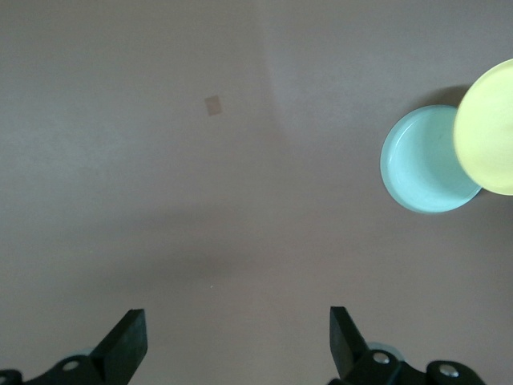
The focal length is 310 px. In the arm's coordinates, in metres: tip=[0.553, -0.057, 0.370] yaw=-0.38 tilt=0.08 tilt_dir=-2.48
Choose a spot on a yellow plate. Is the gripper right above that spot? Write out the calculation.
Yellow plate: at (483, 123)
Spot straight below the gripper: (262, 197)
Error right in the picture ≈ 0.295 m
Error up in the picture ≈ 0.108 m
Picture right, in the arm's axes = (cos(yaw), sin(yaw)) = (cos(-0.38), sin(-0.38)) = (0.929, -0.371)
Picture up, in the arm's axes = (-sin(yaw), cos(yaw)) = (0.371, 0.929)
Move = error right × picture right + error up × picture up = 0.295 × (0.929, -0.371) + 0.108 × (0.371, 0.929) = (0.314, -0.009) m
New position = tip + move = (0.553, -0.057) + (0.314, -0.009) = (0.867, -0.066) m
Length of the move = √(0.314² + (-0.009)²) = 0.314 m
Lined up (within 0.02 m)? 0.314 ≥ 0.02, so no
